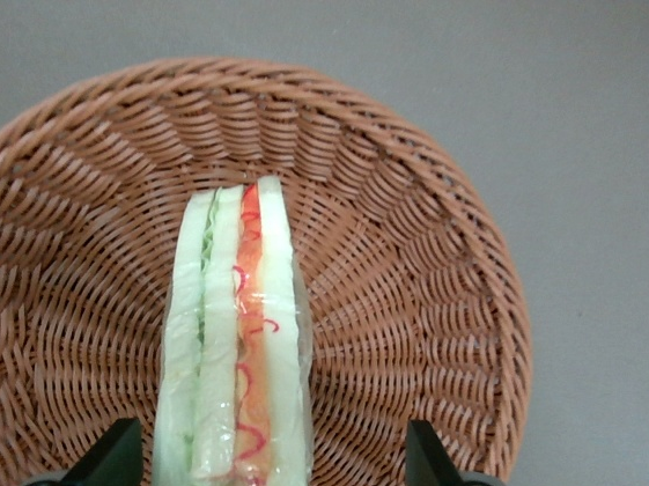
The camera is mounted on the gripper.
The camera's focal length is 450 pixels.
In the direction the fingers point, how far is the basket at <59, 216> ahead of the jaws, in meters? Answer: Roughly 0.075 m ahead of the tips.
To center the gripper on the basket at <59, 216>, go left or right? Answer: Left, that's it.
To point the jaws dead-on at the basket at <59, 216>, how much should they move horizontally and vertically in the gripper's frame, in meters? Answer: Move 0.114 m left and 0.075 m up.
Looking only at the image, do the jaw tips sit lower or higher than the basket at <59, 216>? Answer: The jaw tips are lower in the image.
